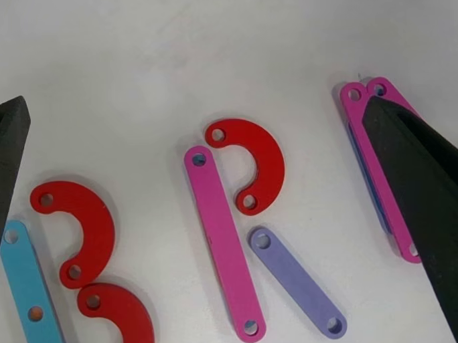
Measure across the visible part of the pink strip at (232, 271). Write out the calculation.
True size ~ 13.0 cm
Edge pixels: (194, 147), (254, 341)
Apparent size = sqrt((254 - 194)**2 + (341 - 147)**2) = 203 px
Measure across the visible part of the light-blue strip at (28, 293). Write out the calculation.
True size ~ 2.0 cm
Edge pixels: (14, 298), (46, 288)
Apparent size = sqrt((46 - 14)**2 + (298 - 288)**2) = 34 px
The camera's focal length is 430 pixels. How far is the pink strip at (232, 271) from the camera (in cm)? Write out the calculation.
Depth = focal length * true size / apparent size = 430 * 13.0 / 203 = 27.5 cm
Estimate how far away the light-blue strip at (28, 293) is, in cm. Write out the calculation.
Depth = focal length * true size / apparent size = 430 * 2.0 / 34 = 25.3 cm
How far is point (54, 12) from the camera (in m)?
0.32
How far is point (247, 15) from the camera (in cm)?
32.6
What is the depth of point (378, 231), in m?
0.30
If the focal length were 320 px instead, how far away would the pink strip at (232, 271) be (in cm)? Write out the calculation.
Depth = focal length * true size / apparent size = 320 * 13.0 / 203 = 20.5 cm
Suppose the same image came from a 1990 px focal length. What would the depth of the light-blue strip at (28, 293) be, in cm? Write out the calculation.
Depth = focal length * true size / apparent size = 1990 * 2.0 / 34 = 117.1 cm
